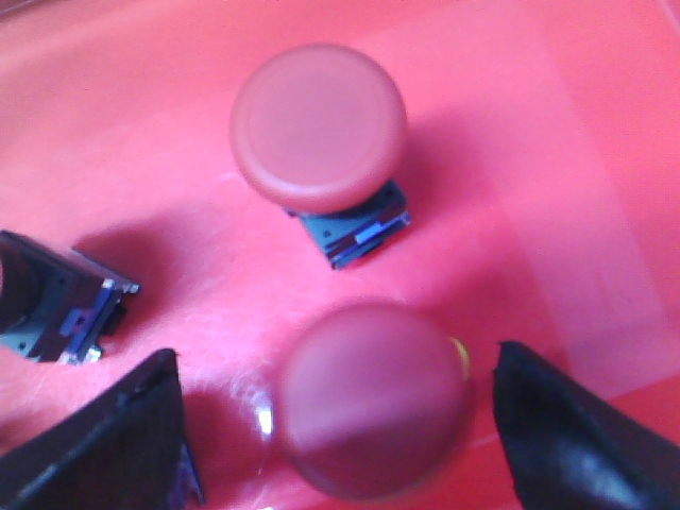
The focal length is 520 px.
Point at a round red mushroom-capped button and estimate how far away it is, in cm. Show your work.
Position in the image: (320, 114)
Opposite edges: (231, 129), (405, 129)
Apparent size = 405 − 231 = 174 px
True size ≈ 3.7 cm
Depth = focal length × true size ÷ apparent size = 520 × 3.7 ÷ 174 = 11.1 cm
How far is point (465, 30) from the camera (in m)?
0.20
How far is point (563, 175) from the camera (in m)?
0.18
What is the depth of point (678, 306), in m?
0.17
